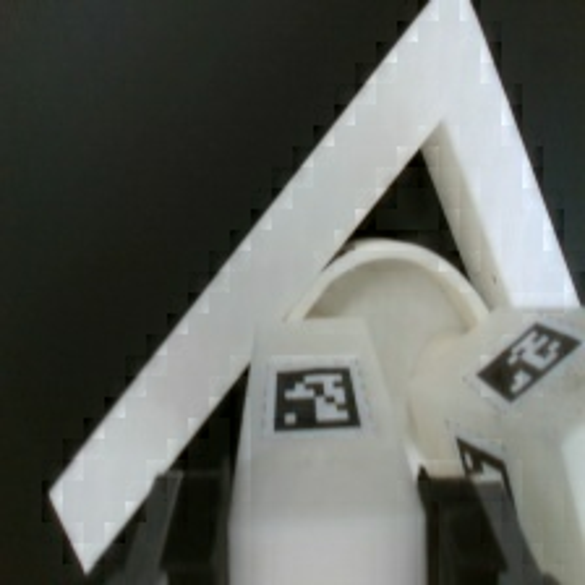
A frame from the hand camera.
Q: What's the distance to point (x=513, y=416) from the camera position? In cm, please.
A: 10.4 cm.
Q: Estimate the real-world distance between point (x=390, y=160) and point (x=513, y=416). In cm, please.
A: 6.1 cm.
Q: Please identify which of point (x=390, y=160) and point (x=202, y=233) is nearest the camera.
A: Point (x=390, y=160).
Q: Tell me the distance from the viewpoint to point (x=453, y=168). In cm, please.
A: 14.8 cm.
